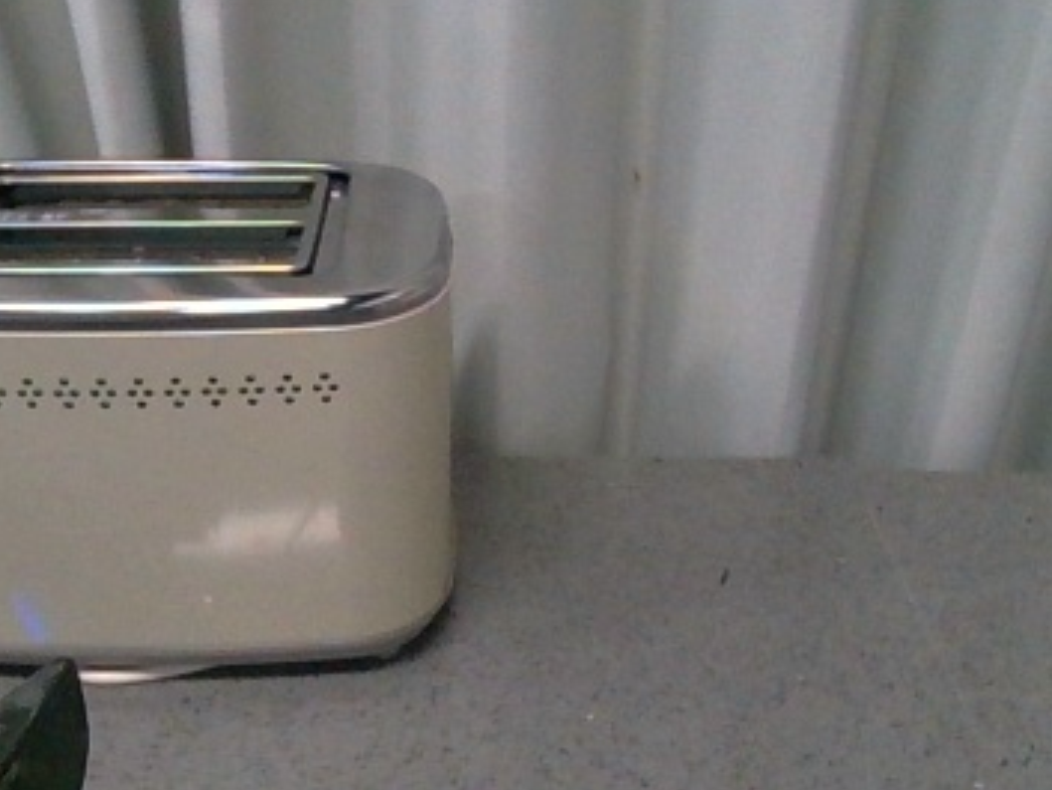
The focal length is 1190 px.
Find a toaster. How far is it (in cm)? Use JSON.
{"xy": [135, 397], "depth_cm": 43.1}
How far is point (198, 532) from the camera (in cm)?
46.3
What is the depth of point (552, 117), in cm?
59.3
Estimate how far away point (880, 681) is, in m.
0.51
